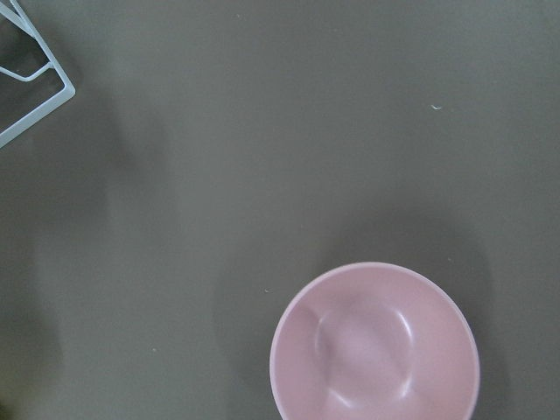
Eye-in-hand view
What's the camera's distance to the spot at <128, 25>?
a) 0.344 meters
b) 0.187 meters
a
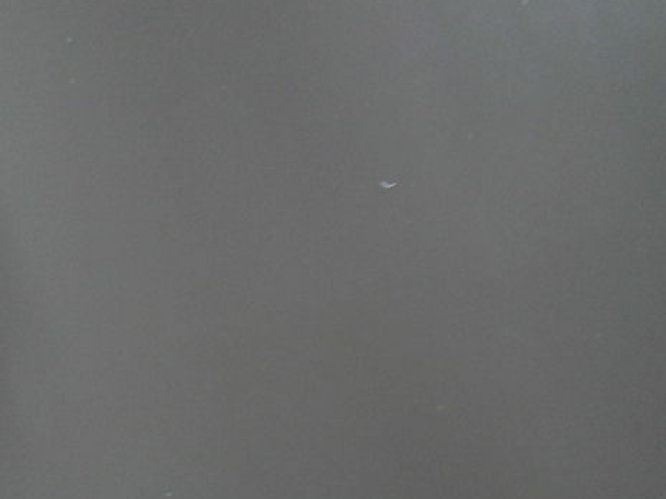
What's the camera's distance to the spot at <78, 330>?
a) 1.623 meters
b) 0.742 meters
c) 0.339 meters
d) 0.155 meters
c
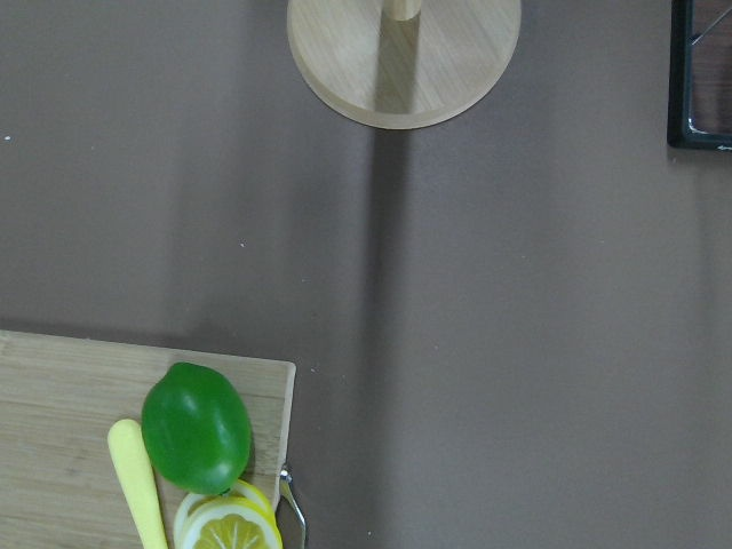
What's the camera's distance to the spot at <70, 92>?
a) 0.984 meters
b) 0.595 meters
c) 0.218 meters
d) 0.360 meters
d
